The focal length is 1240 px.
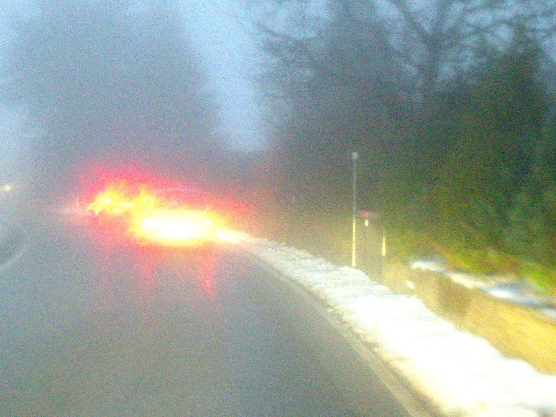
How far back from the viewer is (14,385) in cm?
959

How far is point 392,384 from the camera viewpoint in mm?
9983

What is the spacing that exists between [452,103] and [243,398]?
835 cm

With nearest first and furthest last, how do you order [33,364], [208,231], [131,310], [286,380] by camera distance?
[286,380]
[33,364]
[131,310]
[208,231]

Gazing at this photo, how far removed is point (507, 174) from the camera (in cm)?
1199

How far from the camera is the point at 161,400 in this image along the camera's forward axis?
895cm

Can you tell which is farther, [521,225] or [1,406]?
[521,225]

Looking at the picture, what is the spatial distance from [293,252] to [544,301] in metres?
15.7

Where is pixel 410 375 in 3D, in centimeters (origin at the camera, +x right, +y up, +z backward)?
(108, -136, -1016)

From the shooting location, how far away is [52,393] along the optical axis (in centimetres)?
920

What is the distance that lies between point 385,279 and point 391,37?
3365 millimetres

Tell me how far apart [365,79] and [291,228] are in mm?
13691

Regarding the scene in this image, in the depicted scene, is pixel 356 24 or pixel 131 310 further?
pixel 356 24

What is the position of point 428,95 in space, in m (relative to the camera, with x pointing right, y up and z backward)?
(2.08, 1.55, -17.14)

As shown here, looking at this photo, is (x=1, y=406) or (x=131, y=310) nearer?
(x=1, y=406)

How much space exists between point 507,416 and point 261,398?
203 cm

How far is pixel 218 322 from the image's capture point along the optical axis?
14.0m

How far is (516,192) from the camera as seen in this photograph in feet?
38.6

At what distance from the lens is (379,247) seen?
18792 millimetres

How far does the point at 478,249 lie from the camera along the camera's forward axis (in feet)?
40.0

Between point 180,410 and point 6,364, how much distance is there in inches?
110

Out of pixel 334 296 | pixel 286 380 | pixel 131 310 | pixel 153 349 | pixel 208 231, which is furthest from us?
pixel 208 231

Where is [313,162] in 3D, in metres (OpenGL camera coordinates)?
(0.75, 0.96, -26.23)
